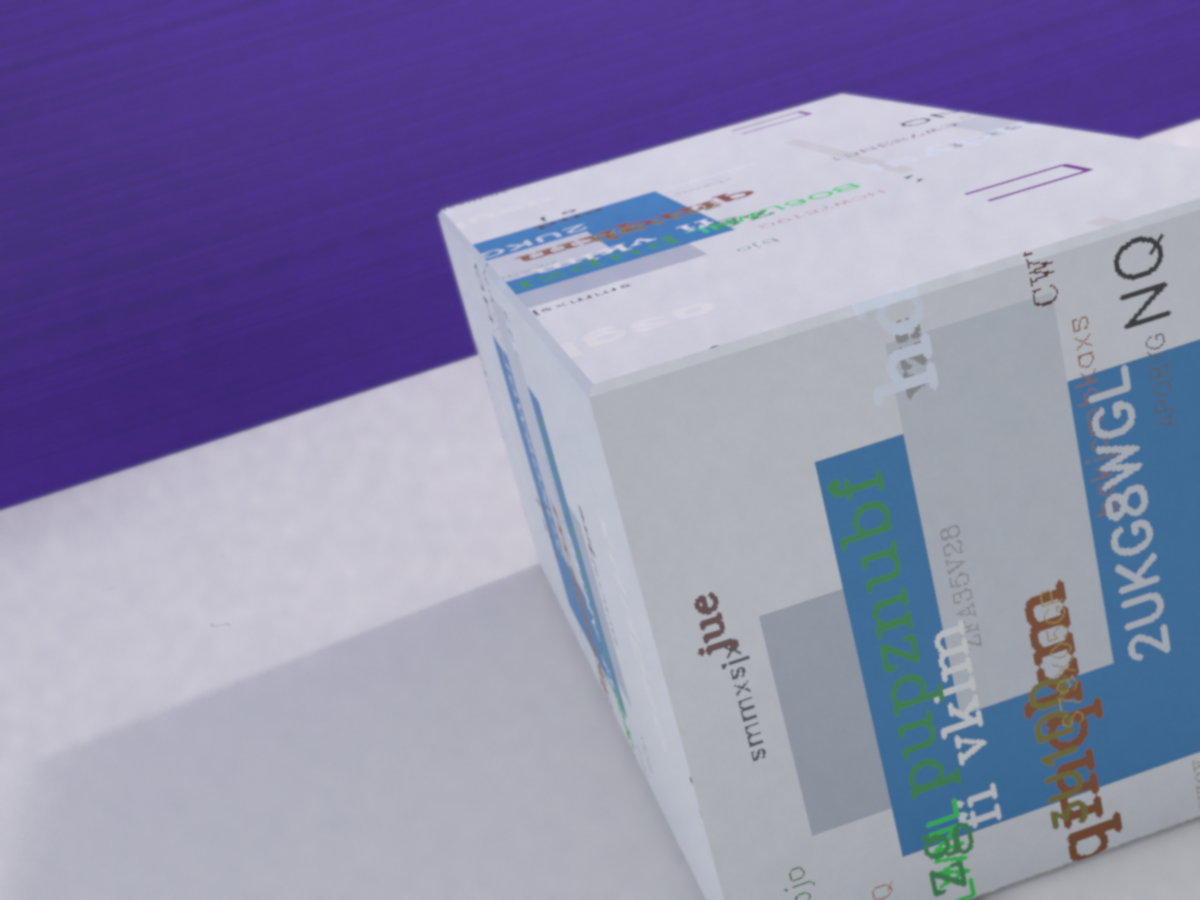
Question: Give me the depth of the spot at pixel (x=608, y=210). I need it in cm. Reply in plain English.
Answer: I'd say 21.5 centimeters.

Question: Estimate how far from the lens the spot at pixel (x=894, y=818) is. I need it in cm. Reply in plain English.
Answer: That's 15.4 centimeters.

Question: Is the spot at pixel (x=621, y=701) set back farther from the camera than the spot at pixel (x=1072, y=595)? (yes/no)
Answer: yes

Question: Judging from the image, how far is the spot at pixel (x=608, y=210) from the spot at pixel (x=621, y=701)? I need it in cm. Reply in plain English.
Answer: 6.7 centimeters

